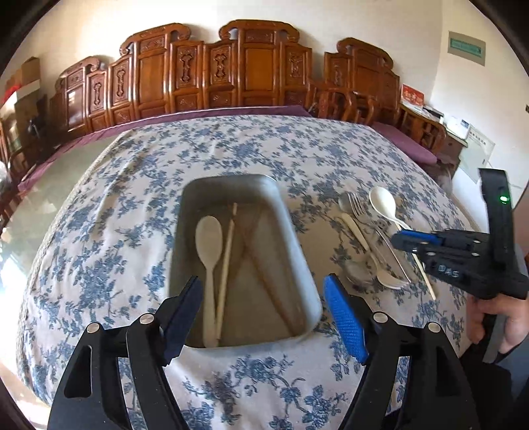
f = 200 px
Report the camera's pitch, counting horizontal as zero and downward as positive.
44°
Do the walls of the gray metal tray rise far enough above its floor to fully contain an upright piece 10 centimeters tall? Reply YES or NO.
NO
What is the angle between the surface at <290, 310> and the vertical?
88°
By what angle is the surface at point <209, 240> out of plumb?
70°
